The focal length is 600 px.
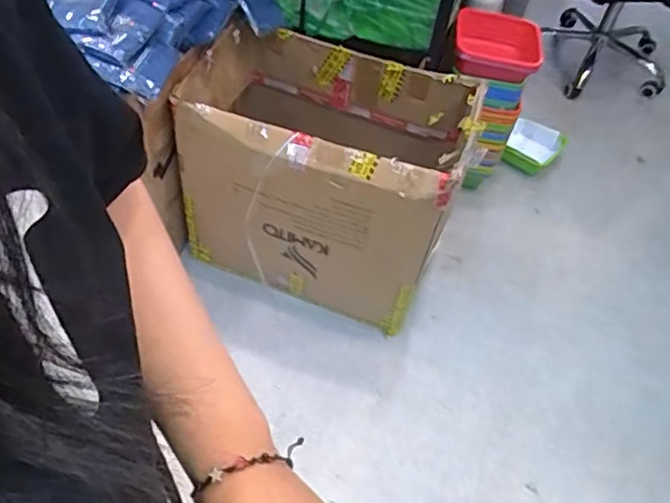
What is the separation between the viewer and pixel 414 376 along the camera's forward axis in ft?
4.922

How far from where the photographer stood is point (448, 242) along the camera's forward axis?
173.3cm

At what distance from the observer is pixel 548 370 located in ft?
5.335

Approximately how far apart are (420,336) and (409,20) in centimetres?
78.0

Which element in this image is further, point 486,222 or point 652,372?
point 486,222

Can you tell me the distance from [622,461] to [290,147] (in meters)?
1.092

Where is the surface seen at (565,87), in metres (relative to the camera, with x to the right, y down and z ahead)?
(0.918, -0.661, 2.473)

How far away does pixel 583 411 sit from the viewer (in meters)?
1.574

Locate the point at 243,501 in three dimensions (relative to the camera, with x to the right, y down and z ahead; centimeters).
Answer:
(-4.8, 12.9, 31.5)

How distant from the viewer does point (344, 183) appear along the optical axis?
1222 millimetres

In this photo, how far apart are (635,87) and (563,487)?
5.906ft

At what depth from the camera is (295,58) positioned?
1440mm

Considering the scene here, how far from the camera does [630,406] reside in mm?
1616

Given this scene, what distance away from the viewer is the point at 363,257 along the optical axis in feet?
4.482

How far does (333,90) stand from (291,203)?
368 mm

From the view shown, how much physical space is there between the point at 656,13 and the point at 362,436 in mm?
2107

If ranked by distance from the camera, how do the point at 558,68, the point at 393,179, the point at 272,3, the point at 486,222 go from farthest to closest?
the point at 558,68 → the point at 486,222 → the point at 272,3 → the point at 393,179

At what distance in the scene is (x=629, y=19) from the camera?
254.9 cm

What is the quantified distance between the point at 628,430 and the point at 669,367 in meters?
0.261

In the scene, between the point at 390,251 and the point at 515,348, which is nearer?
the point at 390,251

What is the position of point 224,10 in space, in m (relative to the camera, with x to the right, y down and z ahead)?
(-0.246, -0.534, 1.304)

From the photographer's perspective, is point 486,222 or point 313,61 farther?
point 486,222

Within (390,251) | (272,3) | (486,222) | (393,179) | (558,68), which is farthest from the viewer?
(558,68)
